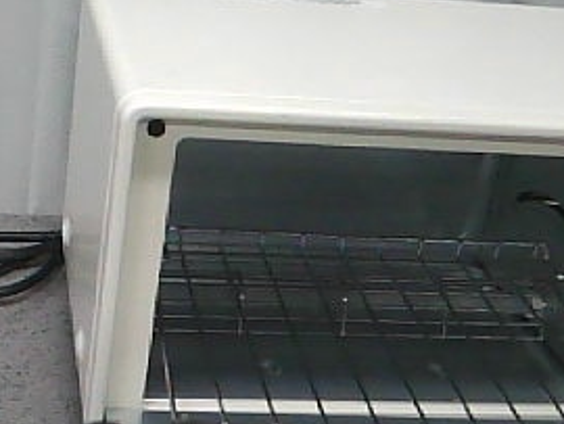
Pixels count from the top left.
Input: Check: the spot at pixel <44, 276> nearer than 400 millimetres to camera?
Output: no
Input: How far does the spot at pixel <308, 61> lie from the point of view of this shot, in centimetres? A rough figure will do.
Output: 49 centimetres
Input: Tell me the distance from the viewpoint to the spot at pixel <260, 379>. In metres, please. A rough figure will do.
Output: 0.53 metres
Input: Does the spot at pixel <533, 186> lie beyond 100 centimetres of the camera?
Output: no
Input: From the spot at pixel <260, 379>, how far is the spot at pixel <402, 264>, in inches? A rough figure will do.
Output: 7 inches
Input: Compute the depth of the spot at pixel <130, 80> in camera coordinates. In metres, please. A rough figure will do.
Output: 0.43 metres
